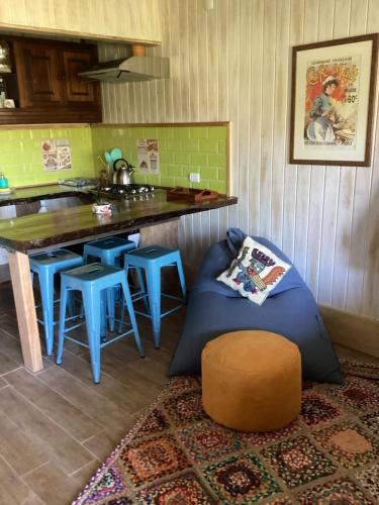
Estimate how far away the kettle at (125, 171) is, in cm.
420.3
